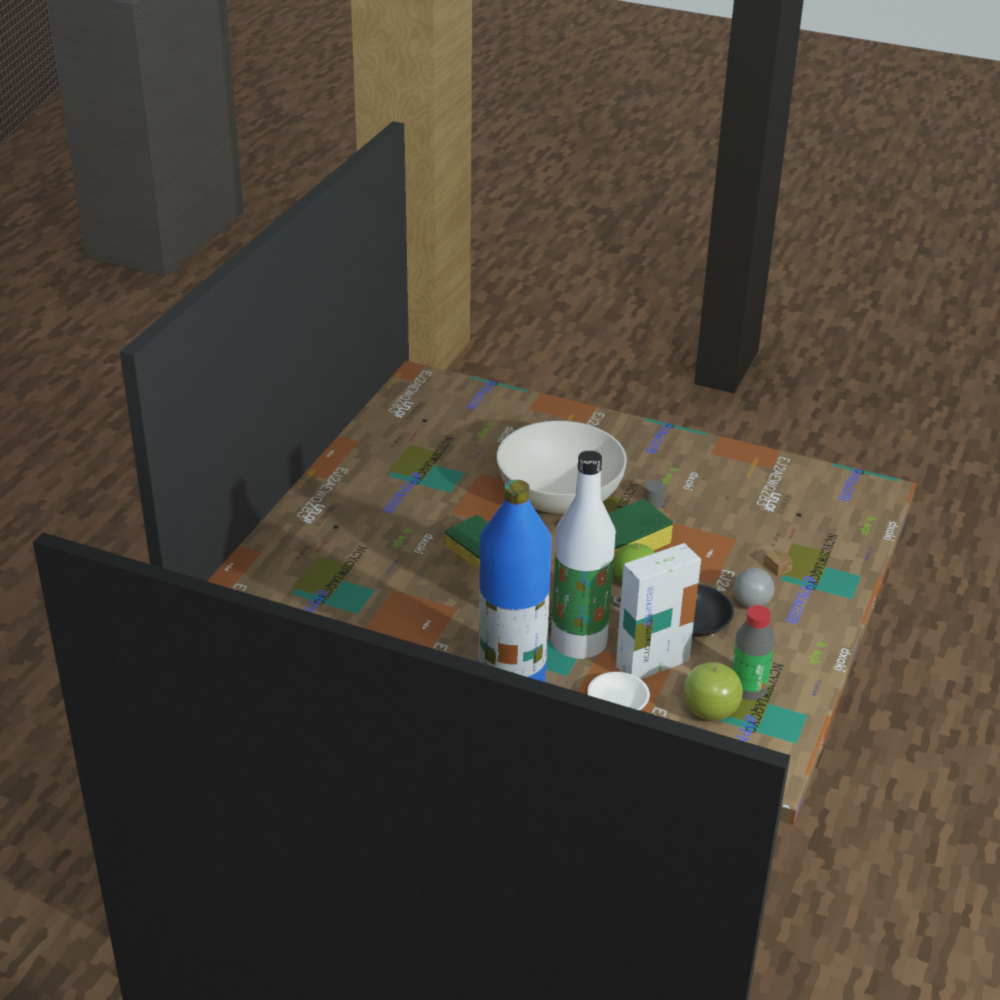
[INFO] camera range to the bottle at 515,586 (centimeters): 198
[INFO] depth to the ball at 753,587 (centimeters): 222
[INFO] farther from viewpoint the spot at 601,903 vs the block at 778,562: block at 778,562
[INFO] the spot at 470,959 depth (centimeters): 201
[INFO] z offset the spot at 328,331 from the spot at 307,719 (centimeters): 58
